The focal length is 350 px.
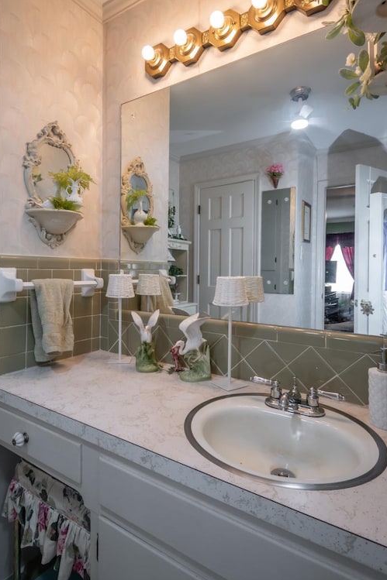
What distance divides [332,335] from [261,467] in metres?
0.46

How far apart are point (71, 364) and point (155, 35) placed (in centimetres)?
155

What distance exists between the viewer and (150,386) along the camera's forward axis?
128cm

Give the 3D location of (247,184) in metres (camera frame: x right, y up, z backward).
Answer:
(0.20, 0.41, -1.32)

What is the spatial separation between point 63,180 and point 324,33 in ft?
3.73

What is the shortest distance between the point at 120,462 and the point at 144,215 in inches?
42.7

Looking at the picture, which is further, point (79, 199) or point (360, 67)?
point (79, 199)

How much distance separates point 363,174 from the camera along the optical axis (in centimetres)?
113

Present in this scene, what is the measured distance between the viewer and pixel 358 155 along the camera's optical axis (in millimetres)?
1124

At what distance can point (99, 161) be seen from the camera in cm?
176

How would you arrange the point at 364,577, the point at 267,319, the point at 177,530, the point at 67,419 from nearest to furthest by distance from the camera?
the point at 364,577 → the point at 177,530 → the point at 67,419 → the point at 267,319

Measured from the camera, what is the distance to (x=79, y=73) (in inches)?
63.3

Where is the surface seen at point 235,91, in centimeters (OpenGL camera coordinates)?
(16, 79, -134)

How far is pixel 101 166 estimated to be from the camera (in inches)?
69.5

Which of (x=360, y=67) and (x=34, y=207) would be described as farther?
(x=34, y=207)

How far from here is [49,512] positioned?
1219 mm

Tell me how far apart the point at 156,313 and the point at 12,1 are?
140cm

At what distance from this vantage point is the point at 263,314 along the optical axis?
1.31m

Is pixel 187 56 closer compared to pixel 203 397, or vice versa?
pixel 203 397

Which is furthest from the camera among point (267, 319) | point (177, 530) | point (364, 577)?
point (267, 319)

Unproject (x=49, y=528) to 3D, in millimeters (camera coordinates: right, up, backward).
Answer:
(-491, -805, -1200)

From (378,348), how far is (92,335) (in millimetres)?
1276

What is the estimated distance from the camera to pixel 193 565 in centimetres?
80
